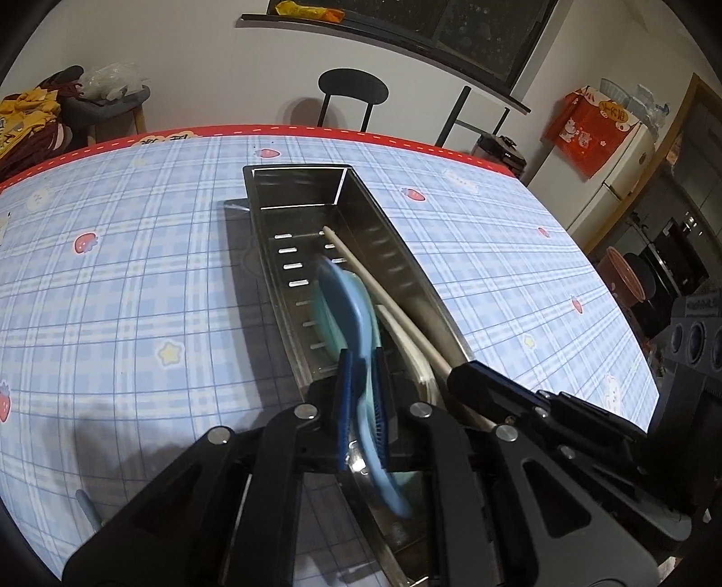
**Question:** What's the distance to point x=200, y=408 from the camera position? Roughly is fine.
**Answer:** ~122 mm

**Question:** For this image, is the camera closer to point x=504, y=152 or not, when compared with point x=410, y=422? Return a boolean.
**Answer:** false

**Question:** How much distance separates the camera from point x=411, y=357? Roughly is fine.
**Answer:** ~155 mm

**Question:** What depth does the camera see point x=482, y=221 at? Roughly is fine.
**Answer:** ~339 mm

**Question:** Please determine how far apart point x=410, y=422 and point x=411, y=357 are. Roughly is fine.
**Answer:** ~81 mm

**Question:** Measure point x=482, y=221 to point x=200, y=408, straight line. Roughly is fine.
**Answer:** ~365 mm

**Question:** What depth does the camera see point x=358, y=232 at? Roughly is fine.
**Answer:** ~228 mm

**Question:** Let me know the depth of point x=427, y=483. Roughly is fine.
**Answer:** ~56 mm

